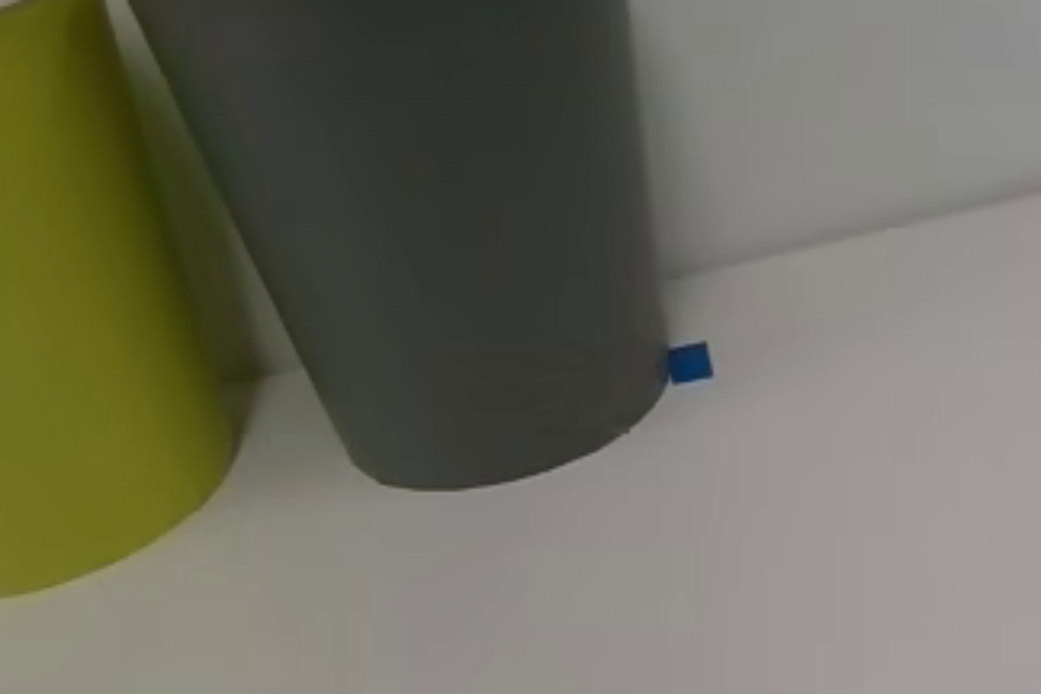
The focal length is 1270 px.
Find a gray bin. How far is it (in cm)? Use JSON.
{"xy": [435, 146], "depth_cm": 44.6}
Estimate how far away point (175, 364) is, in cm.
56.0
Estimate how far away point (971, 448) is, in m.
0.472
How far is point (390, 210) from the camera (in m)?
0.458
